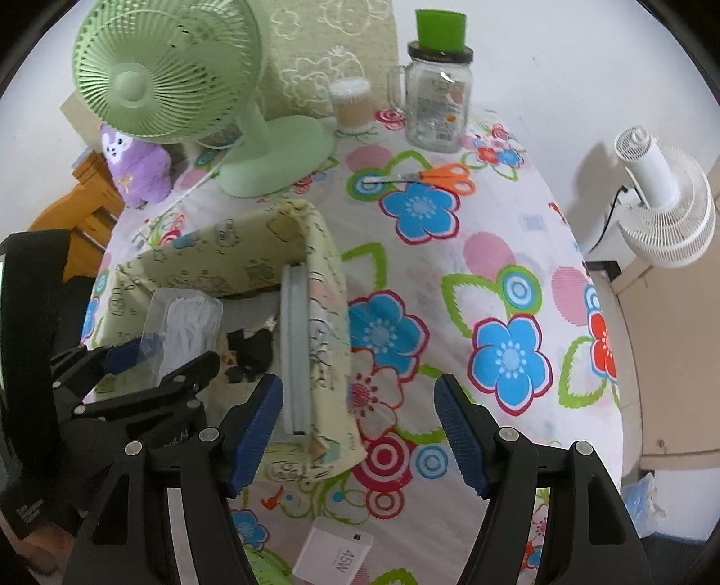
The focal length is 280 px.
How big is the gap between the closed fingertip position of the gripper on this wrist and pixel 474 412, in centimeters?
5.8

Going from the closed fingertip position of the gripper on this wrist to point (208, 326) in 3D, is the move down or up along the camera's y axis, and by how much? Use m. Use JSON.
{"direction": "up", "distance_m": 0.024}

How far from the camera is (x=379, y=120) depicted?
1.146 ft

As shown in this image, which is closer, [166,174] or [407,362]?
[407,362]

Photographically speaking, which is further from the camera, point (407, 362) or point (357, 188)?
point (357, 188)

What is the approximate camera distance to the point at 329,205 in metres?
0.288

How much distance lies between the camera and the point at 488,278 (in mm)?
231

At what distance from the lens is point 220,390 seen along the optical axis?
0.670 feet

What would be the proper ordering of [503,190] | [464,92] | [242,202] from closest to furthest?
[464,92] < [503,190] < [242,202]

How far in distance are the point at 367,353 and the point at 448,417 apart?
0.127 meters

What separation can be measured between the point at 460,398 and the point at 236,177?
36.4cm

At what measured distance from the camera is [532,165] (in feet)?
0.926

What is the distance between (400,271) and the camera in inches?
9.68

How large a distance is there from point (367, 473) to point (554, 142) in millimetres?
650

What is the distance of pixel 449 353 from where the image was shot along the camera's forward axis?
21.3cm

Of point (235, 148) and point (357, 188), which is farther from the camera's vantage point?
point (235, 148)

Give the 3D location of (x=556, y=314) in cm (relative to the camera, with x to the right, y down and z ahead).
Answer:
(18.4, 0.6, 21.0)

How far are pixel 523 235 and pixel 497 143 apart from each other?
0.552ft

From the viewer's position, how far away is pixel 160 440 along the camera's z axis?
83 millimetres

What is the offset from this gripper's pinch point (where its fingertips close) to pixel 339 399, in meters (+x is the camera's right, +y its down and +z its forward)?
(-0.011, 0.013, 0.015)

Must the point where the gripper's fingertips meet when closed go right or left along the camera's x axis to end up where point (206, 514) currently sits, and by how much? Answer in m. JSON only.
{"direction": "left", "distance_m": 0.036}

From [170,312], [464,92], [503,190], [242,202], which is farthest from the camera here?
[242,202]

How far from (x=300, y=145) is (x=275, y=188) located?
0.071 metres

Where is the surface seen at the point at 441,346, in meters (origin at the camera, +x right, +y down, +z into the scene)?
(0.067, 0.031, 0.215)

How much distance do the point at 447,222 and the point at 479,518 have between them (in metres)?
0.274

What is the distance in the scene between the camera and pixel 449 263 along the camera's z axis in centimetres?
24.2

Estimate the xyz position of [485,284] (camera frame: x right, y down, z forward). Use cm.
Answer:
(11.4, -2.1, 23.0)
